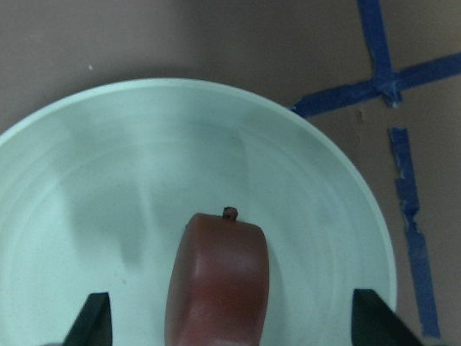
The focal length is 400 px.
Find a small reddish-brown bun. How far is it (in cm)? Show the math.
Position in the image: (219, 281)
Endpoints: (170, 279), (268, 293)
Size in pixels = √((268 - 170)² + (293 - 279)²) = 99 px
True size ≈ 3.9 cm
Distance from the camera = focal length · true size / size in pixels = 400 · 3.9 / 99 = 15.8 cm
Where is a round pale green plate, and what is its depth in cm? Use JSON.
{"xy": [50, 209], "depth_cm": 17.5}
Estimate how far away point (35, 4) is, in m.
0.17
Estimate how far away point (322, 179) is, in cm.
17.2
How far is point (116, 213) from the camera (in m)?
0.18
